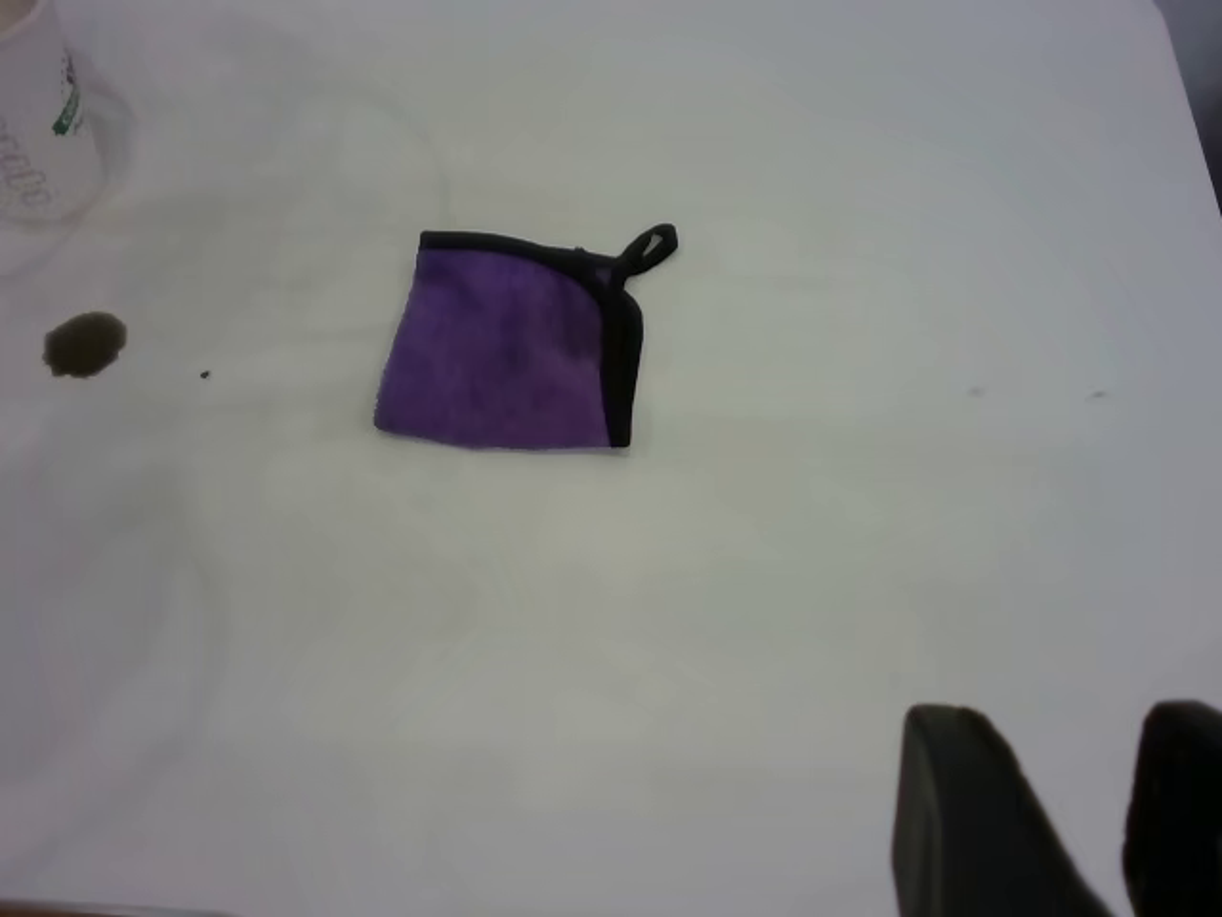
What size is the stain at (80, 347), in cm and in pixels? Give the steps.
True size ≈ 4.0 cm
Edge pixels: (48, 367), (121, 323)
Apparent size = √((121 - 48)² + (367 - 323)²) = 85 px
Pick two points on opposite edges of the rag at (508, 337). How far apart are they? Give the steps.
True size ≈ 11.8 cm
Edge pixels: (396, 337), (642, 337)
Apparent size = 642 - 396 = 246 px
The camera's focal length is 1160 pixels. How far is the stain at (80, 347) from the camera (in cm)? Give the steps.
Depth = focal length · true size / apparent size = 1160 · 4.0 / 85 = 54.6 cm
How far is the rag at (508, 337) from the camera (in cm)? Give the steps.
Depth = focal length · true size / apparent size = 1160 · 11.8 / 246 = 55.6 cm
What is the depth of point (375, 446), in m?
0.539
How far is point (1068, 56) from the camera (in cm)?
68.1
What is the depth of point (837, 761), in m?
0.465
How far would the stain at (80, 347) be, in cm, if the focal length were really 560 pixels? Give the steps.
Depth = focal length · true size / apparent size = 560 · 4.0 / 85 = 26.4 cm
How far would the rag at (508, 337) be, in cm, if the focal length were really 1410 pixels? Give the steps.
Depth = focal length · true size / apparent size = 1410 · 11.8 / 246 = 67.6 cm
